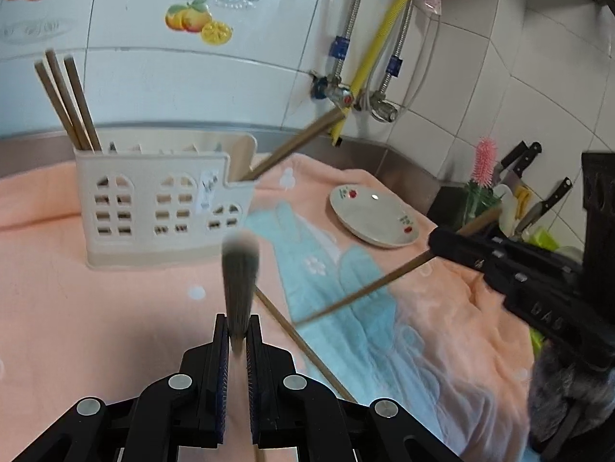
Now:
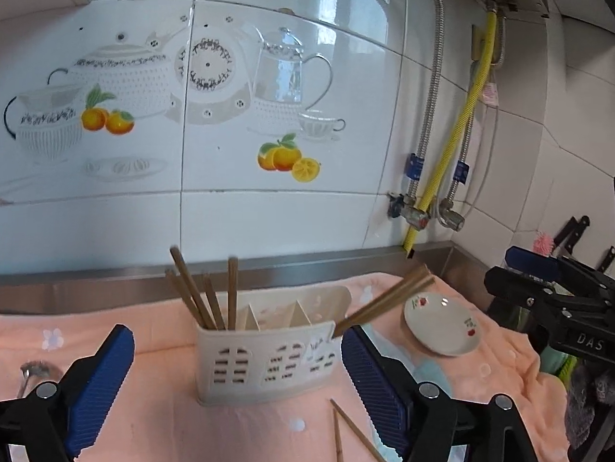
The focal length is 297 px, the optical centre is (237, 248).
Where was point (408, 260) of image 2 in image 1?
[336, 148]
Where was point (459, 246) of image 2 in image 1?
[395, 149]
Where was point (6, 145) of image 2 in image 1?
out of view
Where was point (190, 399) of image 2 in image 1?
[79, 263]
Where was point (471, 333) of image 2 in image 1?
[407, 230]
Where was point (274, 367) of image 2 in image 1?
[162, 212]
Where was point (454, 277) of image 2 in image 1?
[391, 181]
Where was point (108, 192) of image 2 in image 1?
[18, 54]
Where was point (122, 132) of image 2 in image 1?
out of view
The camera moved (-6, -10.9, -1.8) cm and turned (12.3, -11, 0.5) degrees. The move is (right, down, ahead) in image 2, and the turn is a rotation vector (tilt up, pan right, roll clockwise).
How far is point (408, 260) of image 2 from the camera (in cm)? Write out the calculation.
In image 1: (336, 148)
Lens distortion: too large to triangulate
Depth by eye ≈ 54.6 cm
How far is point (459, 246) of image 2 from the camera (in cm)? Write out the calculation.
In image 1: (395, 149)
Lens distortion: too large to triangulate
Depth by eye ≈ 58.5 cm
